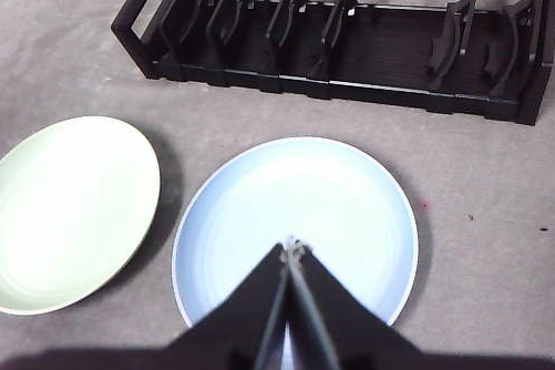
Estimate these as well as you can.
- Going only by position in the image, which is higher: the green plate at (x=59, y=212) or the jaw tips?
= the green plate at (x=59, y=212)
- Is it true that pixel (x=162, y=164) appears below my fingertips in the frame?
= no
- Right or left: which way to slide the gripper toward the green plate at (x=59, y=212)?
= left
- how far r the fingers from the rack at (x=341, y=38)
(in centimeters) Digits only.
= 43.2
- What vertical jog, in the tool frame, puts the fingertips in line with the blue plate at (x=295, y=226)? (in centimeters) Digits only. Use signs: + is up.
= -14.1
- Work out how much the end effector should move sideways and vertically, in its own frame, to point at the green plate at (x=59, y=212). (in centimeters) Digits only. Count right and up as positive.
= [-23.2, -15.7]
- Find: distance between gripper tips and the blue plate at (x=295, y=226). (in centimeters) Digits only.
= 31.3
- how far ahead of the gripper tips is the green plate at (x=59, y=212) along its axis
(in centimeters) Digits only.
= 33.8
